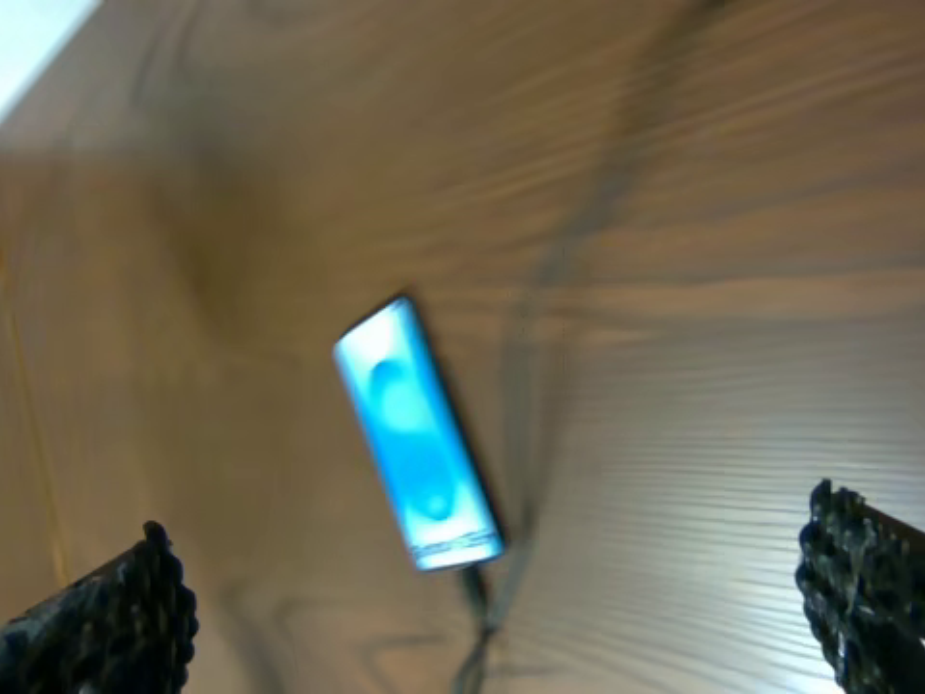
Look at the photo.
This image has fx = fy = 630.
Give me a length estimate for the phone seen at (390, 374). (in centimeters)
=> 16 cm
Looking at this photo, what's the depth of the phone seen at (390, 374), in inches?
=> 15 in
